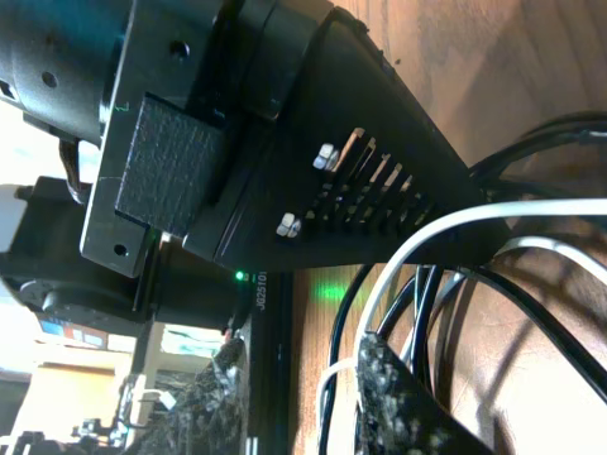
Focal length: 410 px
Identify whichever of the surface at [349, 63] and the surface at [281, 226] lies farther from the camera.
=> The surface at [281, 226] is further.
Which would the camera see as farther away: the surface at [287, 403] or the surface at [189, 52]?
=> The surface at [287, 403] sits farther back.
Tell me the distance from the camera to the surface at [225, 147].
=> About 0.080 m.
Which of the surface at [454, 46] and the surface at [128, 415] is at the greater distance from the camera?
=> The surface at [128, 415] lies farther out.
